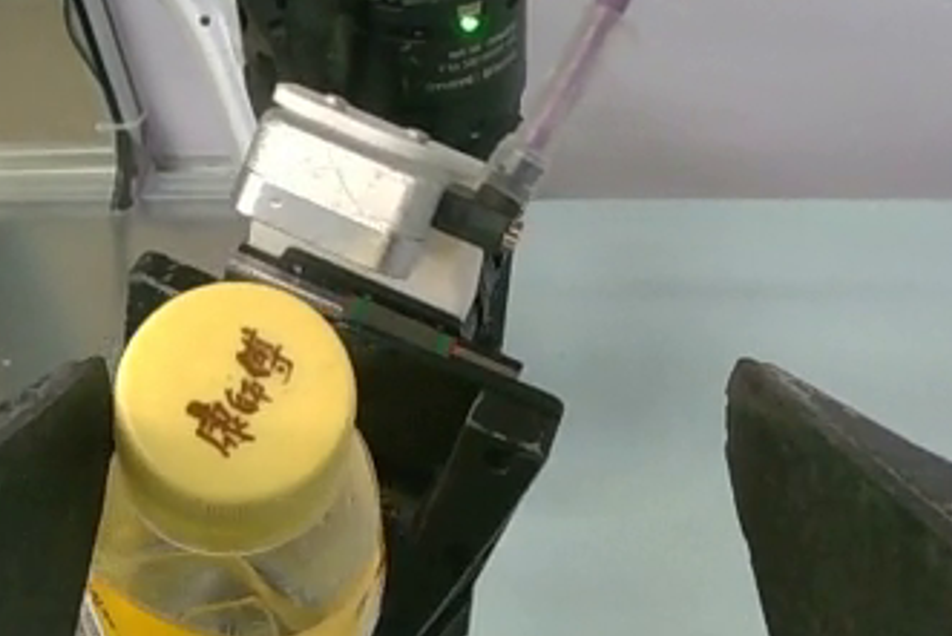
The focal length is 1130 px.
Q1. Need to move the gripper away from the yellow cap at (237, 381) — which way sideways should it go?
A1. right

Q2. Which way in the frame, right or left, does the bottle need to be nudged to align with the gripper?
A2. right

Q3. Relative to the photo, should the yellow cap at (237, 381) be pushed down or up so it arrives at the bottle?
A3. down

